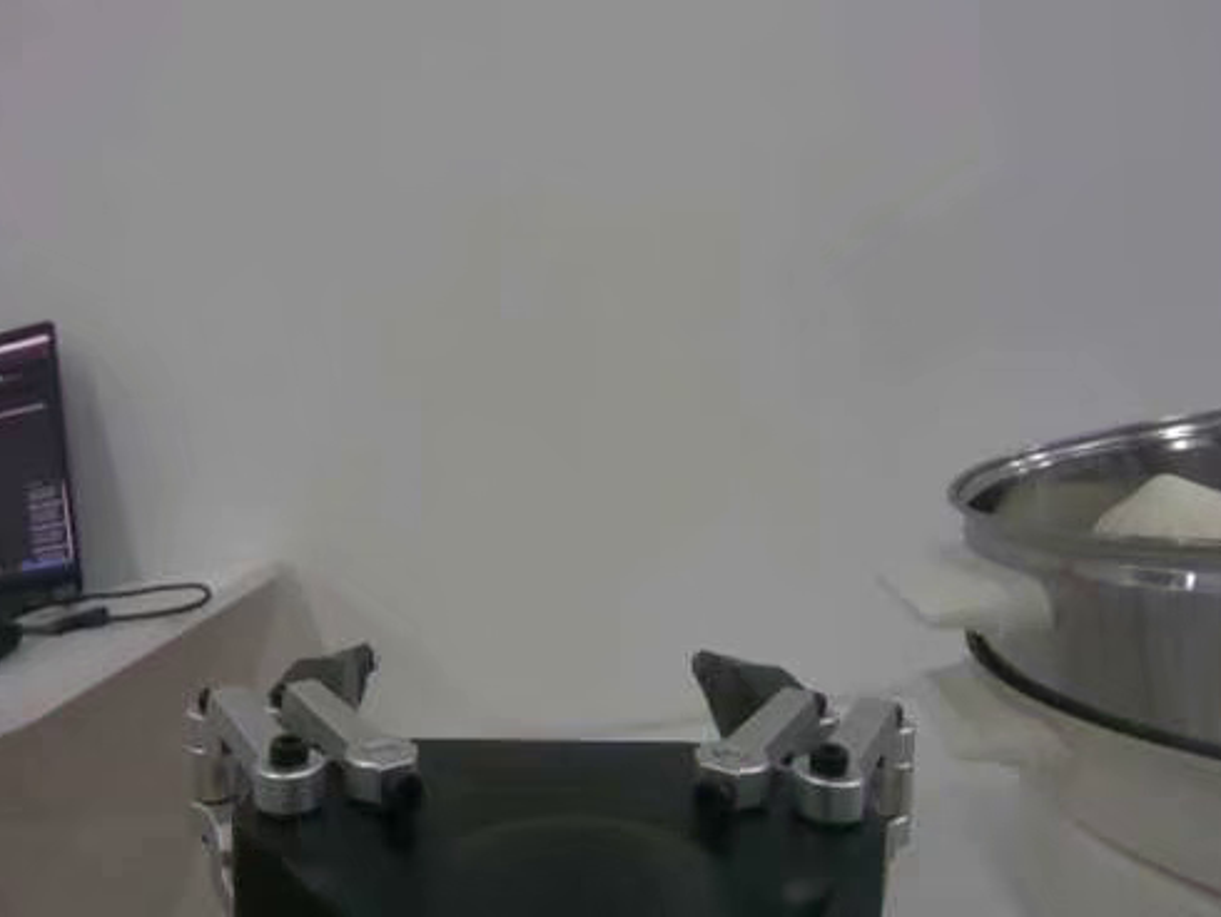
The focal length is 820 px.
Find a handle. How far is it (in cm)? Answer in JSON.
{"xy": [963, 594], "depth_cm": 33.6}
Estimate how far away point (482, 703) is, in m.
0.74
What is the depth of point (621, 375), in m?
0.69
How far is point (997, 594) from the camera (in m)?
0.33
